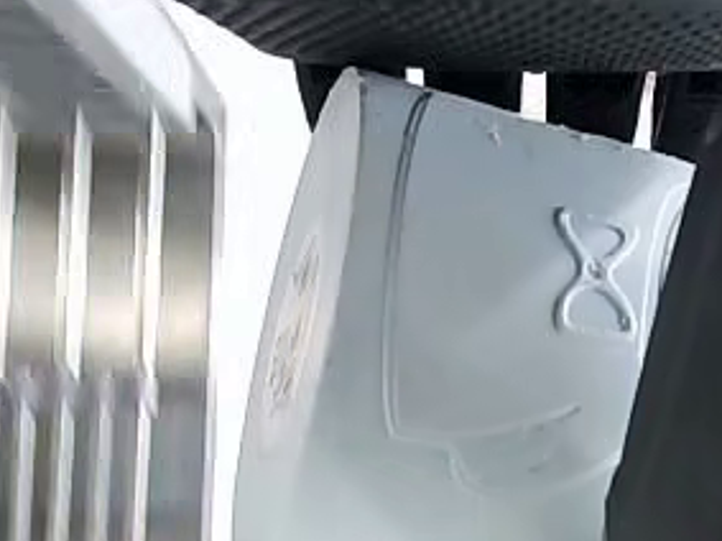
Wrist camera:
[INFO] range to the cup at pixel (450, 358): 83 millimeters.
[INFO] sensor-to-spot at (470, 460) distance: 84 millimeters.
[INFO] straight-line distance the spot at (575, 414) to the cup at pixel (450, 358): 16 millimeters.
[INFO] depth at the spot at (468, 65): 90 millimeters.
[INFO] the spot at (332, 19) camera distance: 80 millimeters.
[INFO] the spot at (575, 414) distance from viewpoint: 82 millimeters.
